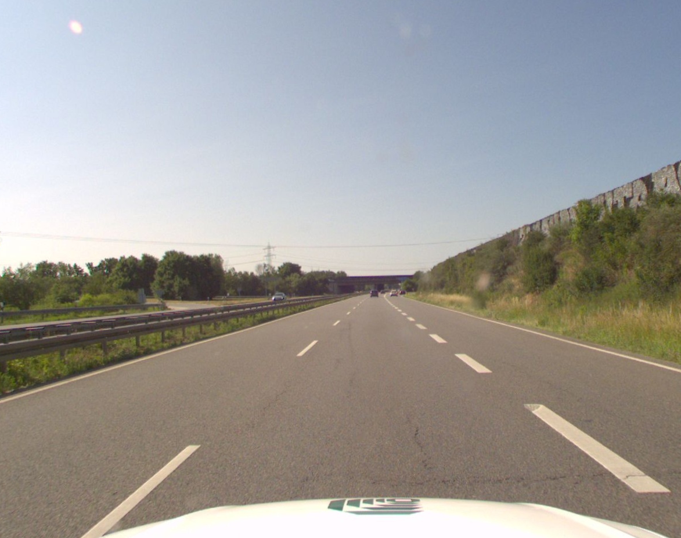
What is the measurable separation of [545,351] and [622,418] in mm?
7375

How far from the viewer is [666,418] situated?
6.19 m

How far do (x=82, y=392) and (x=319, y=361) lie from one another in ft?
15.7

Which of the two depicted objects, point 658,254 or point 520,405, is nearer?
point 520,405

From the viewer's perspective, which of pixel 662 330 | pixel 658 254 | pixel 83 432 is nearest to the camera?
pixel 83 432

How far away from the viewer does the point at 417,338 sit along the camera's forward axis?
58.7ft

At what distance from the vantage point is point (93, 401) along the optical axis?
8527 mm

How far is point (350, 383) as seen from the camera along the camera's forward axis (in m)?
9.14

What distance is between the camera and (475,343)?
51.9 feet

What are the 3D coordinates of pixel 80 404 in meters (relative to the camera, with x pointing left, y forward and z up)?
(3.69, 8.22, -1.93)

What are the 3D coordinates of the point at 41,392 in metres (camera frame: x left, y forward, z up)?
(4.92, 9.54, -2.03)

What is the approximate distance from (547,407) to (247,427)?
372 centimetres

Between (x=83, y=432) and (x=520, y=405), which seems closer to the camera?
(x=83, y=432)

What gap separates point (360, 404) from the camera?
24.7 feet

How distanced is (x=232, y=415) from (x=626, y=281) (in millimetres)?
21729

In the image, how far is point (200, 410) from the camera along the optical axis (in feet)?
24.8

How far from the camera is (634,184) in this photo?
31.5 m

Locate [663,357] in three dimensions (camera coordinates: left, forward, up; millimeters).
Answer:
(-6780, 11414, -1827)

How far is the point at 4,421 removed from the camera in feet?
23.7

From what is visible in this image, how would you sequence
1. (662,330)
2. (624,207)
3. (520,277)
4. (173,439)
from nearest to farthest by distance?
1. (173,439)
2. (662,330)
3. (624,207)
4. (520,277)

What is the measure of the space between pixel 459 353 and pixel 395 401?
19.8ft

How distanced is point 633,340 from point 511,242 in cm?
3989
